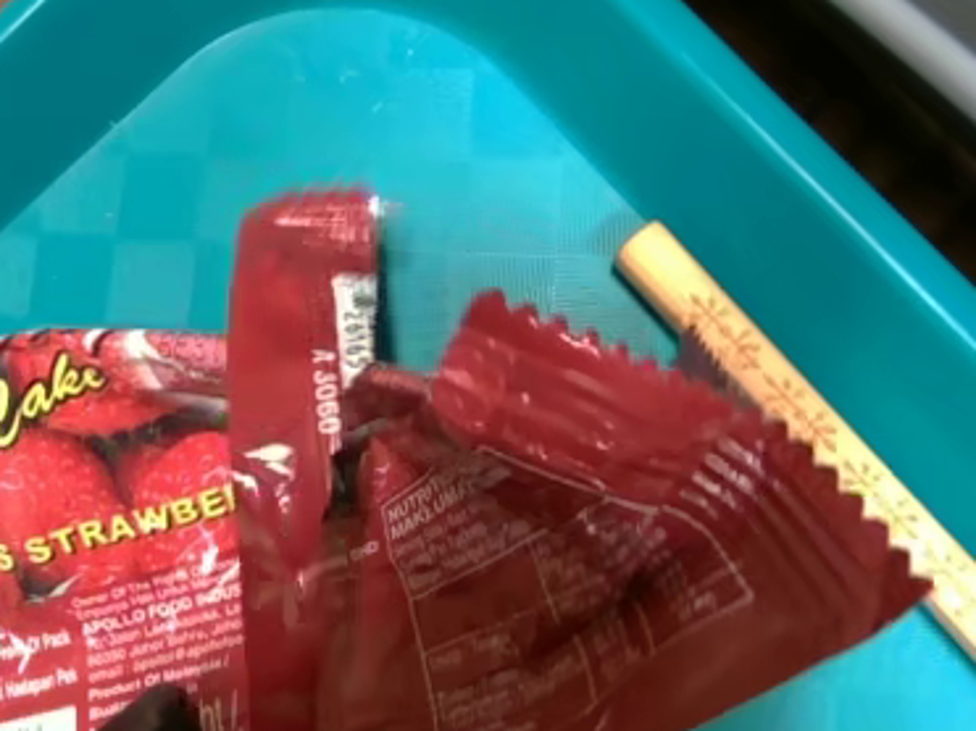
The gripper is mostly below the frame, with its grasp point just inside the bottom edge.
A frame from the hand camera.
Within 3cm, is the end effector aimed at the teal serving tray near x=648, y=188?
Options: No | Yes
No

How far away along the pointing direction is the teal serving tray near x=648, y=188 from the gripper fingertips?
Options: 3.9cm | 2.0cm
3.9cm

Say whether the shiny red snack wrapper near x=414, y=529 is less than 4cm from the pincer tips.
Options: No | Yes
Yes

